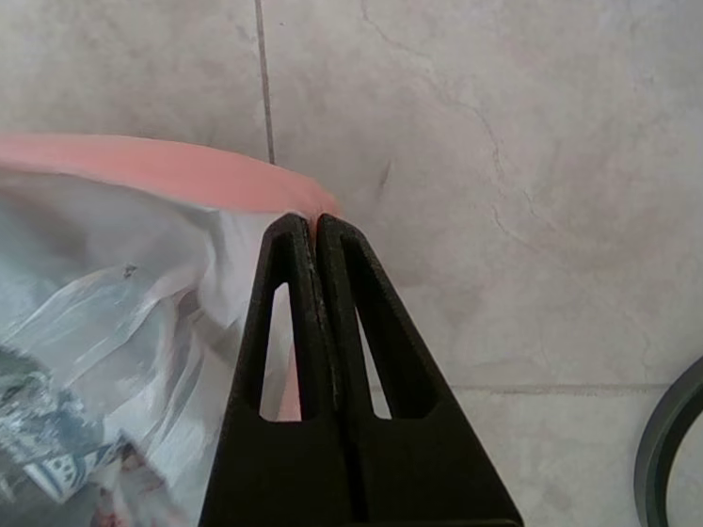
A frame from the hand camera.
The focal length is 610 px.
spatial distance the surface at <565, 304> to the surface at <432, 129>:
14.6 centimeters
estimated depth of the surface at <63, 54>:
39.5 centimeters
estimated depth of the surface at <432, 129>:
39.3 centimeters
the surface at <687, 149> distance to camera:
39.1 centimeters
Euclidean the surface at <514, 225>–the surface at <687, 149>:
10.8 centimeters
